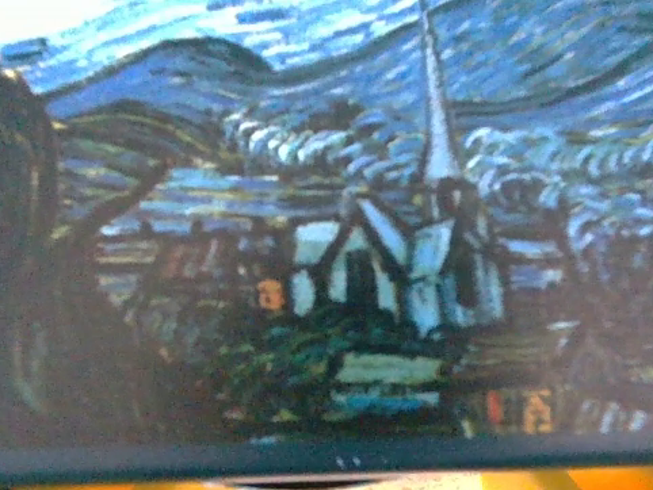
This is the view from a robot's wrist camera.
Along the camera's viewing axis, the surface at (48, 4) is 6 centimeters out.
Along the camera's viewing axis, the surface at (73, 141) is 6 centimeters out.
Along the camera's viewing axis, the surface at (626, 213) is 5 centimeters out.
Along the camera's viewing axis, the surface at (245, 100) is 5 centimeters out.
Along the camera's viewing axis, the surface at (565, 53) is 5 centimeters out.
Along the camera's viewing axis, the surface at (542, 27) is 5 centimeters out.
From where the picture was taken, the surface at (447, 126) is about 5 centimeters away.
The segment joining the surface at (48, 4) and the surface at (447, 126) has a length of 4 centimeters.
